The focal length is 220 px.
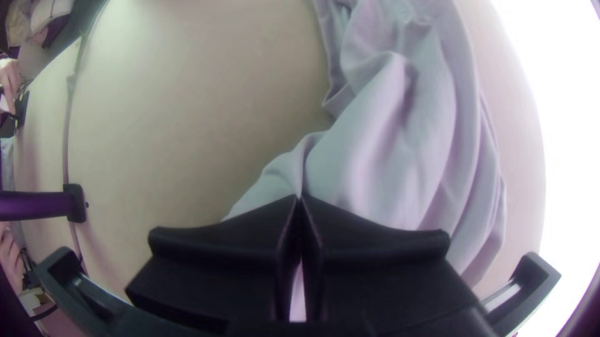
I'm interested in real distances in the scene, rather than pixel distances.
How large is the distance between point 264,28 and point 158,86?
0.376 ft

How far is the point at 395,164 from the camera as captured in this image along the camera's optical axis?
10.5 cm

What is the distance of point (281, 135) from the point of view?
167 millimetres

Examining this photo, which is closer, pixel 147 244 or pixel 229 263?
pixel 229 263

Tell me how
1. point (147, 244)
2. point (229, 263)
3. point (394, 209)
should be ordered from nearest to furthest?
point (229, 263) → point (394, 209) → point (147, 244)

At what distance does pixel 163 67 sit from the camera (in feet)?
0.55

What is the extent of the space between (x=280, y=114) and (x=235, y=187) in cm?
6.7

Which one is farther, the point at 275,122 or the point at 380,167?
the point at 275,122

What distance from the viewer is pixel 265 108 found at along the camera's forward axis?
0.17 meters

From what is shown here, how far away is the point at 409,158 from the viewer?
10.5cm

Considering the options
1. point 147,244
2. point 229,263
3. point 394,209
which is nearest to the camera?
point 229,263

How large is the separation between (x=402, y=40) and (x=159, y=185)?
0.23 metres

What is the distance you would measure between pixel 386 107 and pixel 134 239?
23.5 centimetres

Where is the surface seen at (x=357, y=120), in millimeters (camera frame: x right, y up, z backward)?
(30, 12, -108)

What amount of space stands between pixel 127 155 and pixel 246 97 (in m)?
0.13

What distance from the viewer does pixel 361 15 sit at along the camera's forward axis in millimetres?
159

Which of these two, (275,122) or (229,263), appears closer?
(229,263)

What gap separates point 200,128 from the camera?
163 mm

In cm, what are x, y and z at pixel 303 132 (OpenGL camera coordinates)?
(0.2, 0.8, -16.8)

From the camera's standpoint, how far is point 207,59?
0.17 meters

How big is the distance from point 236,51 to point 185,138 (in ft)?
0.29

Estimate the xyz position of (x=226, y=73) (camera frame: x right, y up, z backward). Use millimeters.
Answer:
(-64, 60, -171)

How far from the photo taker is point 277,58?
0.18 meters
